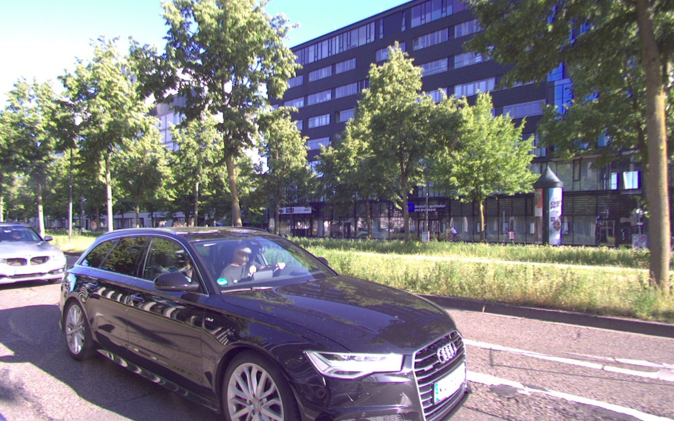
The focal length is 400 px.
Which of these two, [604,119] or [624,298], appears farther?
[604,119]

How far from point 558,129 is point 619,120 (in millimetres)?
2274

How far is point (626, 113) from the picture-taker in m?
15.9

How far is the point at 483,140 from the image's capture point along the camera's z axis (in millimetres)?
28020

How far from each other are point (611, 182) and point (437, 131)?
26457 mm

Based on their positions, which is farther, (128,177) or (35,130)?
(128,177)

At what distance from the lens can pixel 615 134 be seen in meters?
16.2

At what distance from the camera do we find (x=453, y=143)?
806 inches

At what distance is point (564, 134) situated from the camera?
15.8 m

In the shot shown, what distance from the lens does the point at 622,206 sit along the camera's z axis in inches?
1454

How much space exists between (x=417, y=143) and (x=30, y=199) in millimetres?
68961

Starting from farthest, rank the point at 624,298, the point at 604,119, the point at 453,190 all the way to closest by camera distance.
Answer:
the point at 453,190, the point at 604,119, the point at 624,298

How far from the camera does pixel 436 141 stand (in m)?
20.3

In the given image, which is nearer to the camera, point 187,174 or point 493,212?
point 187,174

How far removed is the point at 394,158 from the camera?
68.3ft

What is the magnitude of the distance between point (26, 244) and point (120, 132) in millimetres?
8820

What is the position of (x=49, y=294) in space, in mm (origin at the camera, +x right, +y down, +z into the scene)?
(-6314, 1783, 8448)

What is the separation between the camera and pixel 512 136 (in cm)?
3038

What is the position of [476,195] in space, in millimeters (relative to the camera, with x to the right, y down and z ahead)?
(10332, -1085, 30829)

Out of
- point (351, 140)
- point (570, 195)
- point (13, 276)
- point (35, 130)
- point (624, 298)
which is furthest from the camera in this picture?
point (570, 195)

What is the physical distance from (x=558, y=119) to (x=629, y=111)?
2.19 meters

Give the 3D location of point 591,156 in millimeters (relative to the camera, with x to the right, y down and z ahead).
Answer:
(9690, -2001, 16100)

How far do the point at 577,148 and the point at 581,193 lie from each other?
84.4 feet
